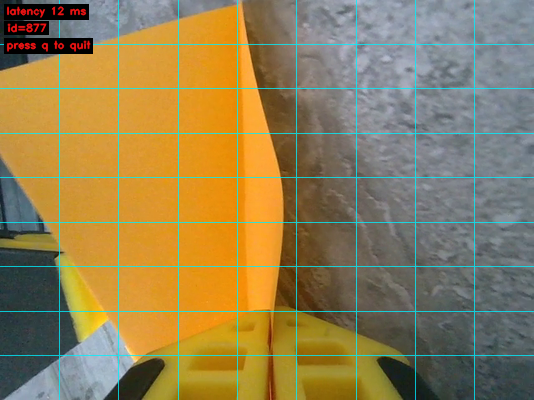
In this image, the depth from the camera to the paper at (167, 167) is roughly 97 mm.
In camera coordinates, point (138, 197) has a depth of 96 mm.
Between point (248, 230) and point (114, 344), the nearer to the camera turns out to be point (248, 230).
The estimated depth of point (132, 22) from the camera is 160 mm.
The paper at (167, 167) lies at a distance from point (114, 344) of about 227 mm.
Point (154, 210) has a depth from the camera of 98 mm.
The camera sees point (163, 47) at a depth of 91 mm.
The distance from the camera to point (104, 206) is 95 mm.
